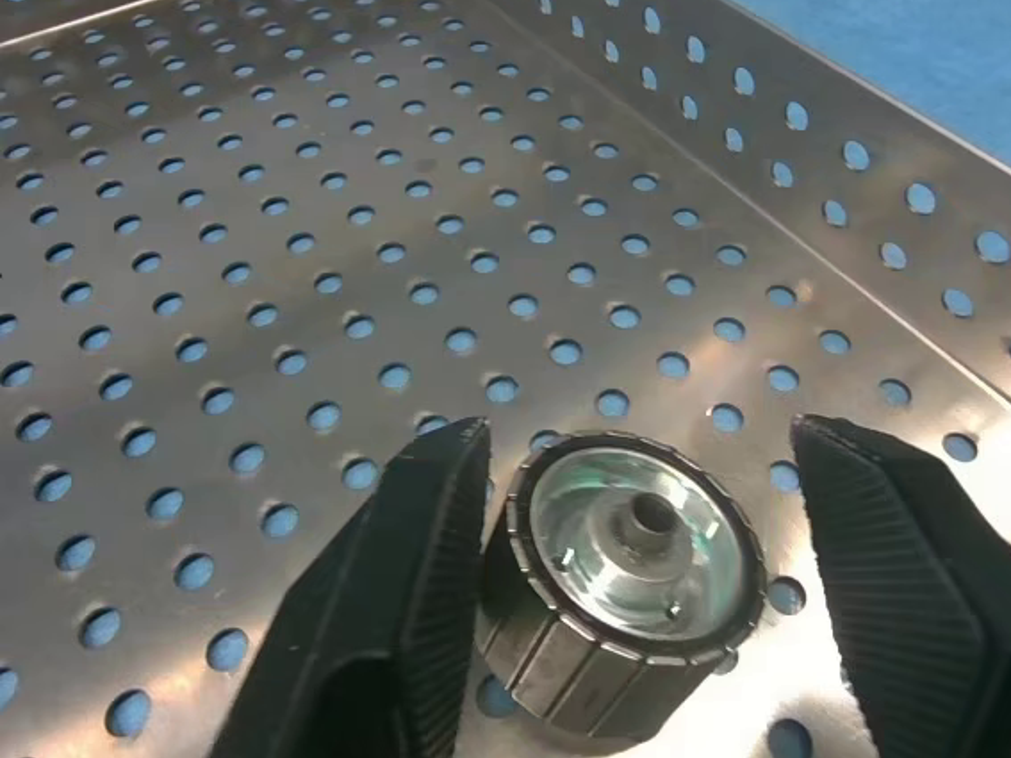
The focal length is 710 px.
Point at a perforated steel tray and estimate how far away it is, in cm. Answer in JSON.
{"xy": [359, 189], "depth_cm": 18.9}
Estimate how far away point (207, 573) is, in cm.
12.8
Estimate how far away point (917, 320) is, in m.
0.164
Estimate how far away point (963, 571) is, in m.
0.065
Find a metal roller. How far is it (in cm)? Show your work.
Pixel: (624, 573)
Edges: (506, 684), (707, 474)
Size in pixels = sqrt((707 - 506)^2 + (684 - 474)^2) = 291 px
Actual size ≈ 4.2 cm
Distance = focal length * actual size / size in pixels = 710 * 4.2 / 291 = 10.2 cm
